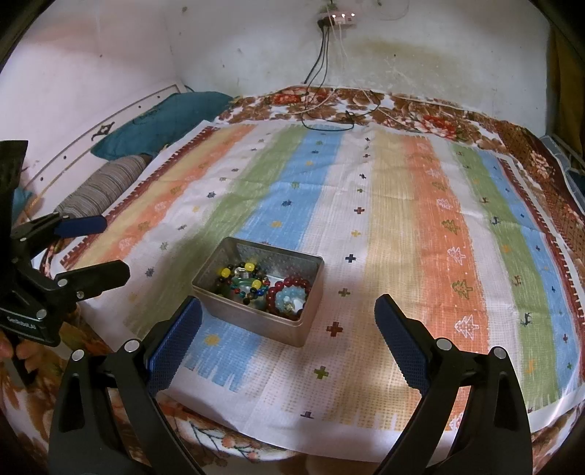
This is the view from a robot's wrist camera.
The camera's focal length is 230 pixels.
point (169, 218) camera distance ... 44.9 cm
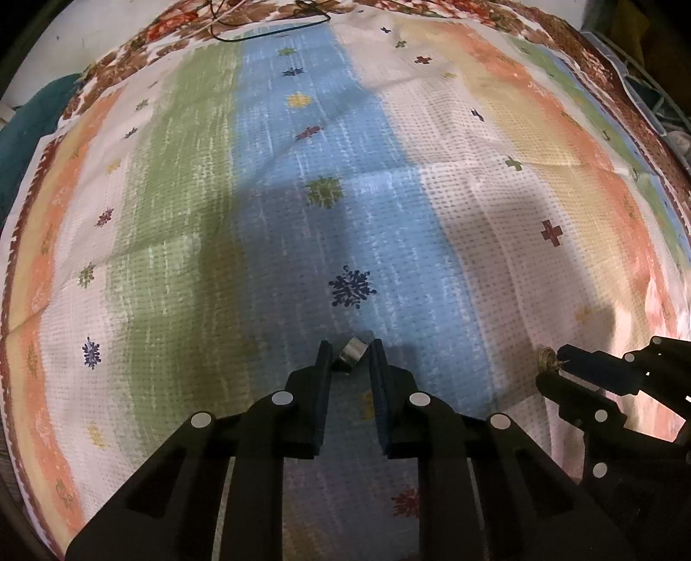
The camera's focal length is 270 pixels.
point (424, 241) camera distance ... 13.8 cm
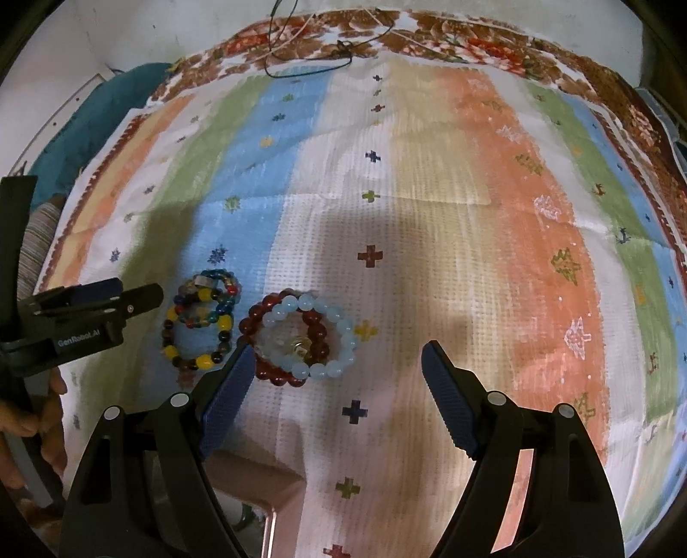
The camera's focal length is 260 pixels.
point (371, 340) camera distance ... 17.8 cm
